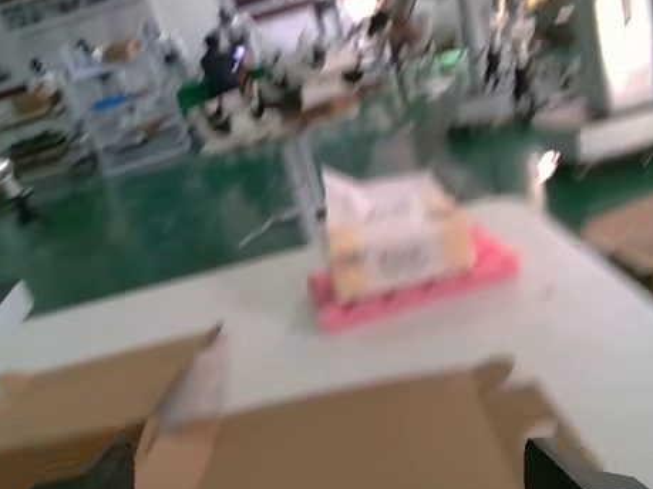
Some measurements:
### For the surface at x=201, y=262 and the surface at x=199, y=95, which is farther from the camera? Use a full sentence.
Out of the surface at x=201, y=262 and the surface at x=199, y=95, the one further from the camera is the surface at x=199, y=95.

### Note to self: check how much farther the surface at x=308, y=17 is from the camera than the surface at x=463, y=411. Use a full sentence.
The front-to-back separation from the surface at x=463, y=411 back to the surface at x=308, y=17 is 5.83 m.

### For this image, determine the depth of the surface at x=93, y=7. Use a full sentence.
Measured from the camera, the surface at x=93, y=7 is 6.09 m away.

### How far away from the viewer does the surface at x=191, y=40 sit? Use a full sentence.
Seen from the camera, the surface at x=191, y=40 lies at a depth of 6.26 m.

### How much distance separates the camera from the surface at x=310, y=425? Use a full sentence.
Looking through the camera, the surface at x=310, y=425 is about 0.47 m away.

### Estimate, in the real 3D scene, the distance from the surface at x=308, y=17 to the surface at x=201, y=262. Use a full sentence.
The distance separating the surface at x=308, y=17 and the surface at x=201, y=262 is roughly 4.41 m.

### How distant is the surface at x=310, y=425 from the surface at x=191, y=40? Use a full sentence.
As the crow flies, the surface at x=191, y=40 to the surface at x=310, y=425 is 6.49 m.

